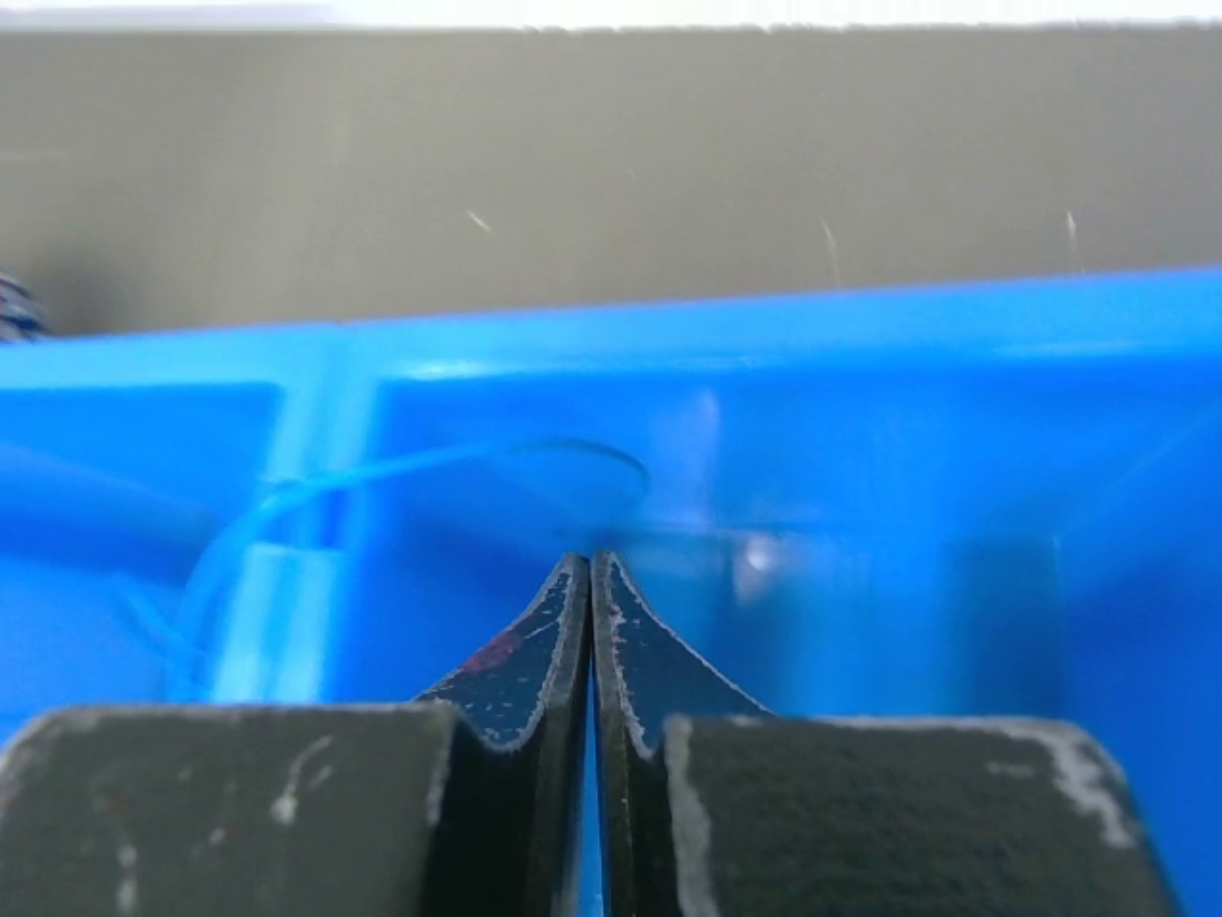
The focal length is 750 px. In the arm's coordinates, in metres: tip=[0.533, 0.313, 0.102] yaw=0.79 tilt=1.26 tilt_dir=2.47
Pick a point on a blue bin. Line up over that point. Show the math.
Blue bin: pixel (909, 501)
Where the gripper would land: (672, 625)
Offset right in the image: about 0.064 m
Offset up in the image: about 0.020 m
Image right, in the arm's axes = (cos(yaw), sin(yaw)) = (cos(0.79), sin(0.79)) = (0.704, 0.710)
Image up, in the arm's axes = (-sin(yaw), cos(yaw)) = (-0.710, 0.704)
Move = offset right * image right + offset up * image up = 0.064 * (0.704, 0.710) + 0.020 * (-0.710, 0.704) = (0.031, 0.060) m
Target = tip + move = (0.533, 0.313) + (0.031, 0.060) = (0.564, 0.373) m
Length of the move = sqrt(0.031^2 + 0.060^2) = 0.068 m
Lined up before the move (within 0.02 m)? 0.068 >= 0.02, so no
